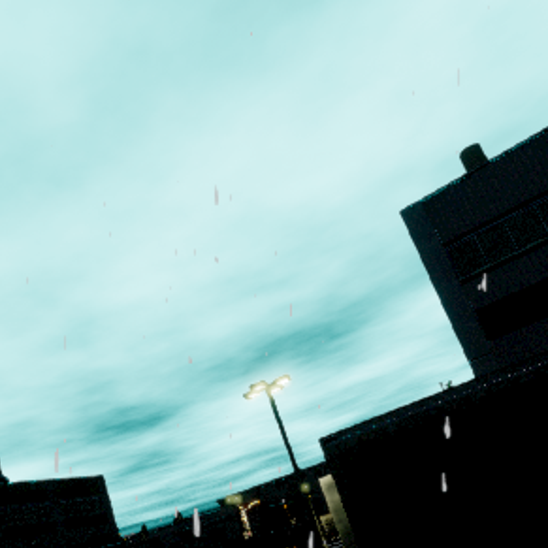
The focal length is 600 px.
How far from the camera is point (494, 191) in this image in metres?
29.2

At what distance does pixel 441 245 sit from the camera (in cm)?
2927

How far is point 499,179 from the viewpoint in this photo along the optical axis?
2918cm

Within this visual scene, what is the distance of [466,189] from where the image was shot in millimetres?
29685

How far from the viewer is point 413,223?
98.6 feet

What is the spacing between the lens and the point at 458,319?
92.3ft
